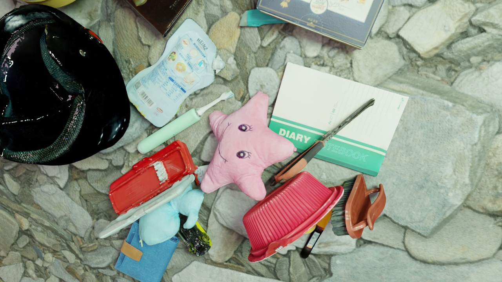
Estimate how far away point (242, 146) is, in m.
0.585
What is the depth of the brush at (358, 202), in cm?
58.1
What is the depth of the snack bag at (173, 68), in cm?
65.9
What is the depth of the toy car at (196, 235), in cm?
73.1
